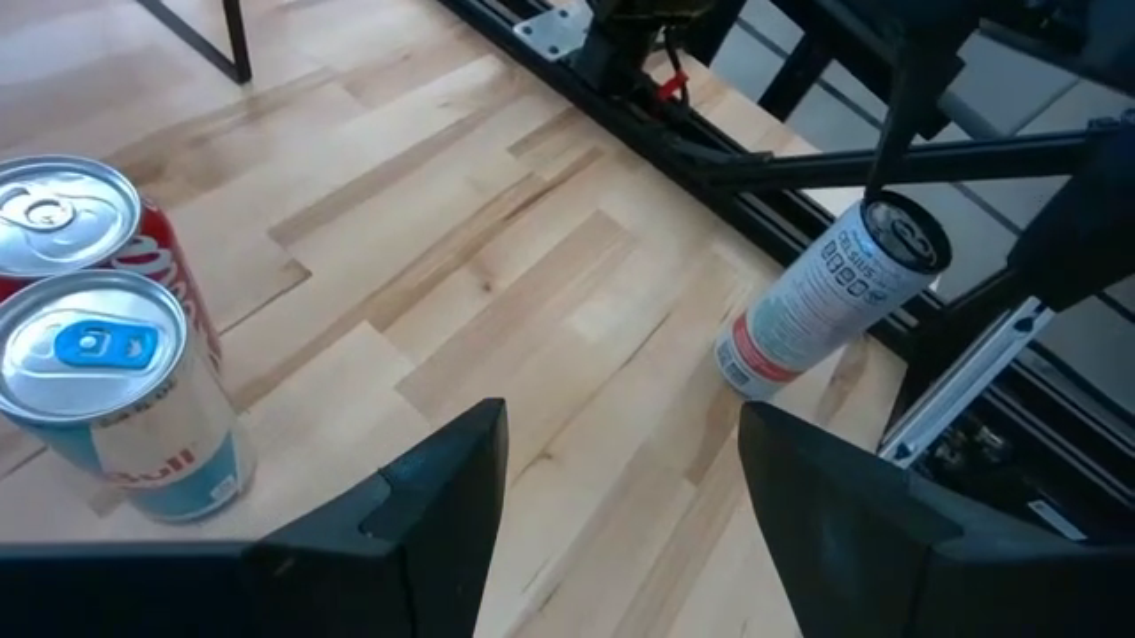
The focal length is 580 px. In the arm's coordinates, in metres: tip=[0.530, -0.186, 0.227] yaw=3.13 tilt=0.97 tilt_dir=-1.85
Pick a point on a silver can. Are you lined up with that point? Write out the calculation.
Silver can: pixel (112, 390)
Where the gripper would land if it went straight down: (434, 592)
Gap right in the picture ≈ -0.119 m
Gap up in the picture ≈ 0.032 m
Picture right, in the arm's axes = (cos(yaw), sin(yaw)) = (cos(3.13), sin(3.13)) = (-1.000, 0.012)
Picture up, in the arm's axes = (-sin(yaw), cos(yaw)) = (-0.012, -1.000)
Move = gap right × picture right + gap up × picture up = -0.119 × (-1.000, 0.012) + 0.032 × (-0.012, -1.000) = (0.119, -0.033) m
New position = tip + move = (0.530, -0.186) + (0.119, -0.033) = (0.649, -0.219) m
Distance to move = √(0.119² + (-0.033)²) = 0.123 m
Lined up (within 0.02 m)? 0.123 ≥ 0.02, so no
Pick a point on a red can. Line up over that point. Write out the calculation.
Red can: pixel (80, 224)
Where the gripper would land if it went straight down: (434, 592)
Gap right in the picture ≈ -0.155 m
Gap up in the picture ≈ 0.095 m
Picture right, in the arm's axes = (cos(yaw), sin(yaw)) = (cos(3.13), sin(3.13)) = (-1.000, 0.012)
Picture up, in the arm's axes = (-sin(yaw), cos(yaw)) = (-0.012, -1.000)
Move = gap right × picture right + gap up × picture up = -0.155 × (-1.000, 0.012) + 0.095 × (-0.012, -1.000) = (0.154, -0.097) m
New position = tip + move = (0.530, -0.186) + (0.154, -0.097) = (0.684, -0.283) m
Distance to move = √(0.154² + (-0.097)²) = 0.182 m
Lined up before the move (within 0.02 m)? 0.182 ≥ 0.02, so no
